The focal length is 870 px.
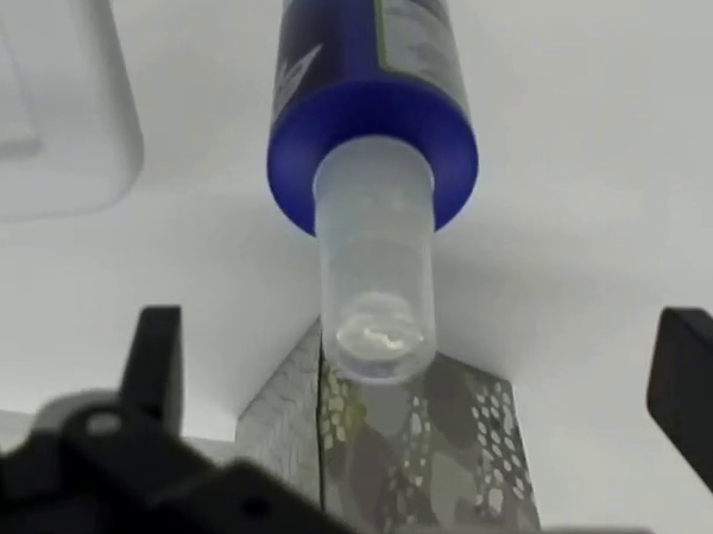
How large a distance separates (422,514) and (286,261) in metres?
0.127

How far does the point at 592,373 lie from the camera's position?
18.35 inches

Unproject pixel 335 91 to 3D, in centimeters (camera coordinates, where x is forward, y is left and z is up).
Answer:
(19.8, 0.5, 4.0)

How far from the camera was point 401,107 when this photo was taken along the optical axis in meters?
0.198

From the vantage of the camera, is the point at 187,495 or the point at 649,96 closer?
the point at 187,495

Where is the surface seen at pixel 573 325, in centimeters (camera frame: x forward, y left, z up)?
(44.2, -10.4, -2.8)

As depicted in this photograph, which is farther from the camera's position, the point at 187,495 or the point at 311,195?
the point at 311,195

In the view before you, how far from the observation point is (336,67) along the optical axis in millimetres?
203

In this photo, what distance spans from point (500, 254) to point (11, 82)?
0.253m

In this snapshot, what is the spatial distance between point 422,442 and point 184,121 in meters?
0.176

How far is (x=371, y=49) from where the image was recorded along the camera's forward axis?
0.679ft

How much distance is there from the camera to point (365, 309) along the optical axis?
172mm

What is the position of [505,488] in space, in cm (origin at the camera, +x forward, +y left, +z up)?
(41.2, -6.7, -10.1)

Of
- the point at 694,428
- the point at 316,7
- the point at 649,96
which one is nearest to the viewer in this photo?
the point at 694,428

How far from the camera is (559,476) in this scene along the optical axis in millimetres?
529

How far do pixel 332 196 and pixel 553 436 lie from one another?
0.348m

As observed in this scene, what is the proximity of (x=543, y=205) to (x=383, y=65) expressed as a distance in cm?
20.4

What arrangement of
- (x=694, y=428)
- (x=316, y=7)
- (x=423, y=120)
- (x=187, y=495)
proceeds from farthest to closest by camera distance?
(x=316, y=7), (x=423, y=120), (x=694, y=428), (x=187, y=495)

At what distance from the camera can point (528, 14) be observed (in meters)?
0.327

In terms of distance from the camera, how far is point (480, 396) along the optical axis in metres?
0.446

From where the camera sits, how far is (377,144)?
0.196m

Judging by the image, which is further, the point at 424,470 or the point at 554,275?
the point at 554,275
